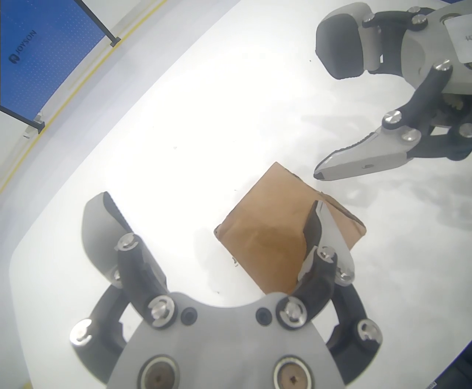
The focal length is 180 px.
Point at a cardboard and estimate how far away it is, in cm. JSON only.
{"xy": [261, 232], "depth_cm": 13.1}
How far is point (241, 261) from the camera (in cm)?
13.2
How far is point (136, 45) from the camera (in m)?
1.871
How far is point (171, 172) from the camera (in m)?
0.288
